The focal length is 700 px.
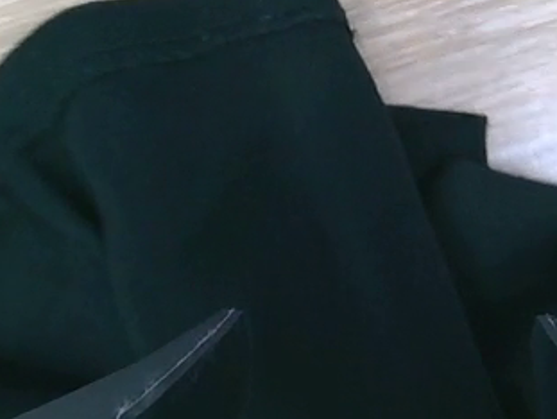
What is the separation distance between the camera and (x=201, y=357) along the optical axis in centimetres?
11.8

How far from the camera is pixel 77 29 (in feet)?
0.624

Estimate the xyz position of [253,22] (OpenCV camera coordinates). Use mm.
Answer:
(-6, -48, 185)

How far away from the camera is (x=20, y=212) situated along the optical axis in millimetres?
196

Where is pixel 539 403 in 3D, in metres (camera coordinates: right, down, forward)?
(0.053, 0.040, 0.134)

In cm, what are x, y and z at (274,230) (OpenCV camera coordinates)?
(0.0, 0.5, 18.4)

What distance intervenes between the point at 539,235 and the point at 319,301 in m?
0.061

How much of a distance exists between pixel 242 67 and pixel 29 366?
0.098 meters

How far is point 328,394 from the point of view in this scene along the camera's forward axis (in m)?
0.181

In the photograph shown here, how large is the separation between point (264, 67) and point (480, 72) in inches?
2.27

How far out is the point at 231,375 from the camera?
0.138m

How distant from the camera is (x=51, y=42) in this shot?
0.628 ft

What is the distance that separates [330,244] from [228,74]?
0.051 metres

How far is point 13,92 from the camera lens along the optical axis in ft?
0.637

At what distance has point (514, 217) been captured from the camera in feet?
0.591

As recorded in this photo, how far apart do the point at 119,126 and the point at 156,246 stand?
3.1 cm

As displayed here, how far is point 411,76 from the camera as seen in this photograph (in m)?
0.188

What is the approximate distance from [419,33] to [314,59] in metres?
0.030
